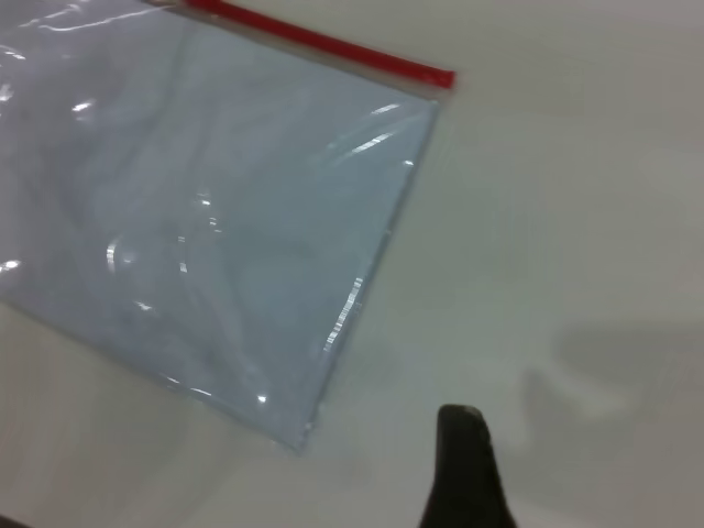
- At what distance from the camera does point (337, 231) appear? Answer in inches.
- Measured from the camera, point (337, 231) is 16in away.
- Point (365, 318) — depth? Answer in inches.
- From the viewpoint of this photo, point (365, 318) is 15in away.
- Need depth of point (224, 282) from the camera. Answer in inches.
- The camera sees point (224, 282) at a depth of 16in.
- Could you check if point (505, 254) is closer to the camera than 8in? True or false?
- False
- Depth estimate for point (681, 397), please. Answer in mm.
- Looking through the camera, point (681, 397) is about 346mm away.
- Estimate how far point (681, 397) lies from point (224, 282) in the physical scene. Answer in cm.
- The vector from point (224, 282) to point (681, 397) has a length of 26cm.
